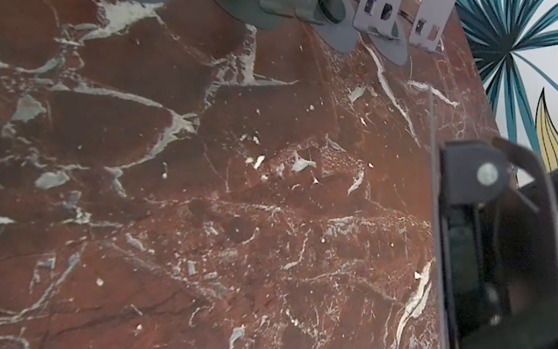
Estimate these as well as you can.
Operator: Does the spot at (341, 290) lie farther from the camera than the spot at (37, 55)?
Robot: yes
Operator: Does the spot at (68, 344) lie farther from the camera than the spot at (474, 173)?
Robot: yes
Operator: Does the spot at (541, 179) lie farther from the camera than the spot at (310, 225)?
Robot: no
